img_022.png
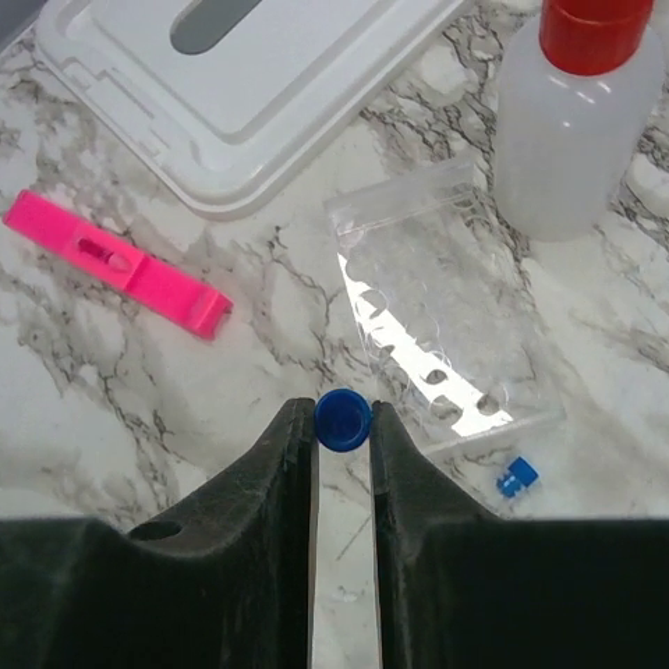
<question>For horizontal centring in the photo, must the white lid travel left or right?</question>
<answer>Right.</answer>
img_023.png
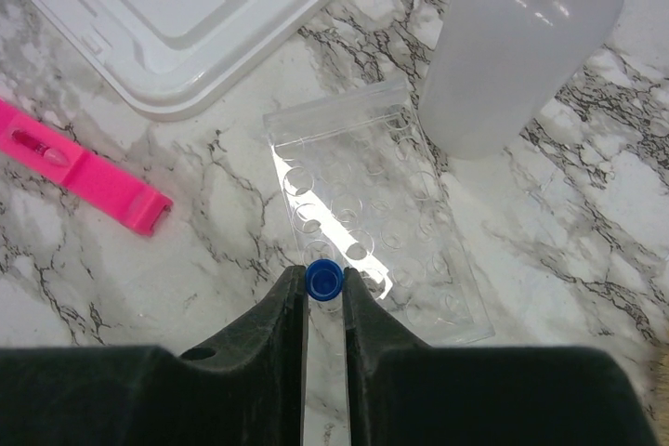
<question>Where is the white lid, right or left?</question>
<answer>Left.</answer>
